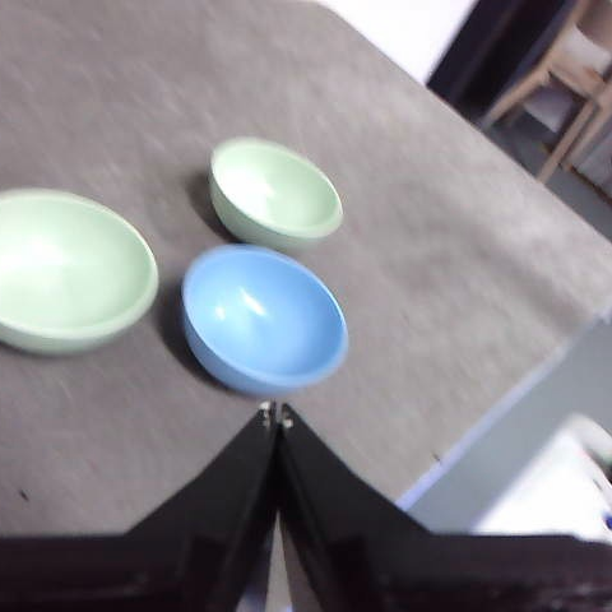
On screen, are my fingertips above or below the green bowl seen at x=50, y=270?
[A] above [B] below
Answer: B
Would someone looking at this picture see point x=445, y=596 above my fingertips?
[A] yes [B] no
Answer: B
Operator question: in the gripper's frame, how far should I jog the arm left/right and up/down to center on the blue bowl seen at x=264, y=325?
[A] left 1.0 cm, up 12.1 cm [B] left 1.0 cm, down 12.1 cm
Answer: B
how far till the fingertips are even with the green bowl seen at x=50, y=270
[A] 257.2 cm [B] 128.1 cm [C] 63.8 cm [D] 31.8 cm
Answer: D
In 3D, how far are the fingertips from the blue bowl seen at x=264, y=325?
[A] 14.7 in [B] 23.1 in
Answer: A
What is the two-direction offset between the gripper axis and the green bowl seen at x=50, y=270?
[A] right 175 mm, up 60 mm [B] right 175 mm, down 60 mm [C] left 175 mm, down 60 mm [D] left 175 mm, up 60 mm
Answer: C
